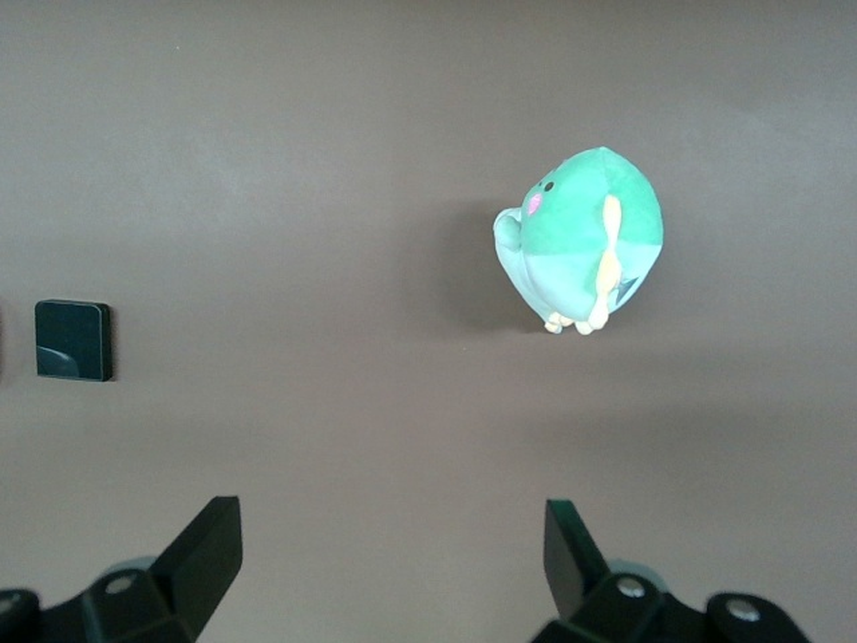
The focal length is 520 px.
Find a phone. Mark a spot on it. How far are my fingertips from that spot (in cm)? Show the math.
Where the fingertips would meet: pixel (397, 512), depth ~ 16.4 cm
Phone: pixel (71, 342), depth ~ 55.2 cm
Ahead = object depth - fingertip depth = 55.2 - 16.4 = 38.8 cm
Right of the fingertips ~ -37.7 cm
Down from the fingertips ~ -4.0 cm
Total distance = sqrt(ahead**2 + right**2 + down**2) = sqrt(38.8**2 + (-37.7)**2 + (-4.0)**2) = 54.2 cm
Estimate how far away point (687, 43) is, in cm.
50.6
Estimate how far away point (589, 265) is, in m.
0.362
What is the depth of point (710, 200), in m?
0.526
